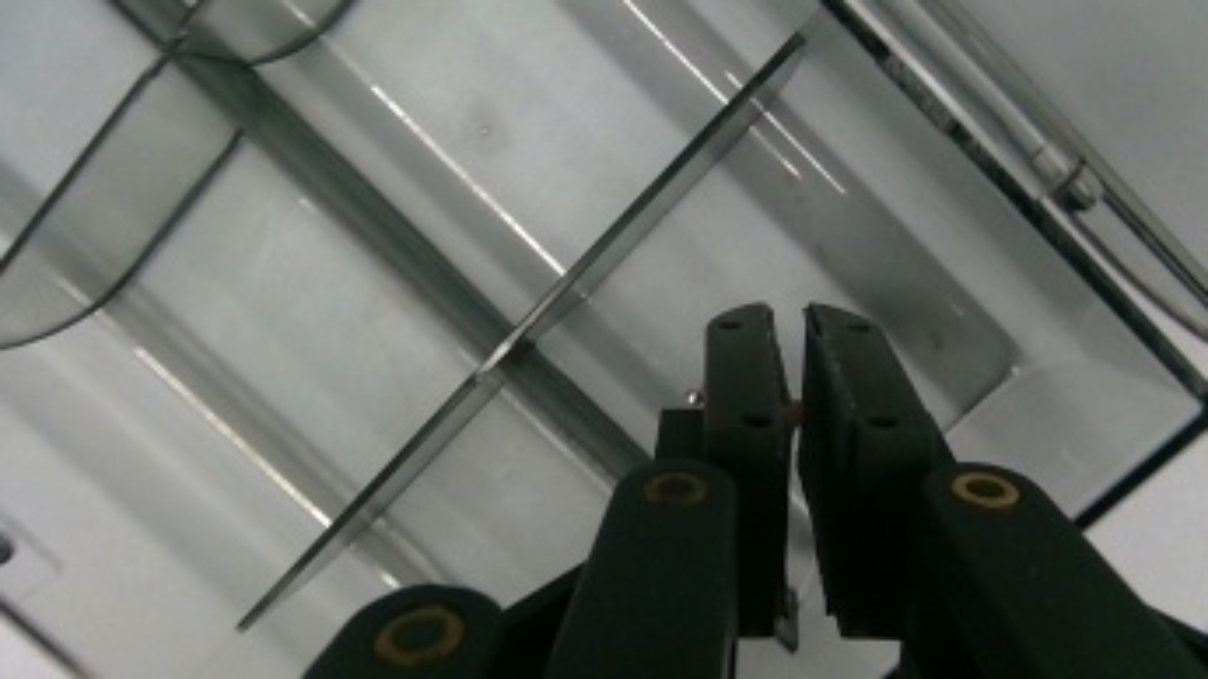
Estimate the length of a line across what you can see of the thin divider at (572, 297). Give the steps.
Real size ≈ 12.7 cm
Edge pixels: (302, 586), (800, 55)
Size in the image = √((800 − 302)² + (586 − 55)²) = 728 px
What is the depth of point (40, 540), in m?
0.140
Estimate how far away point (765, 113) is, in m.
0.118
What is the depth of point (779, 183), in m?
0.120
